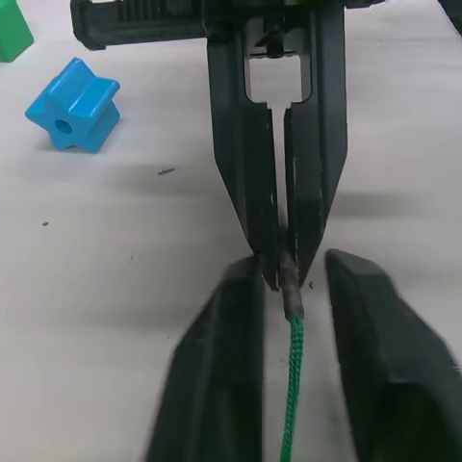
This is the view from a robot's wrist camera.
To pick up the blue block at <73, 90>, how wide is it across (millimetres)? around 32mm
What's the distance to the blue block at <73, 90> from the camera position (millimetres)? around 158mm
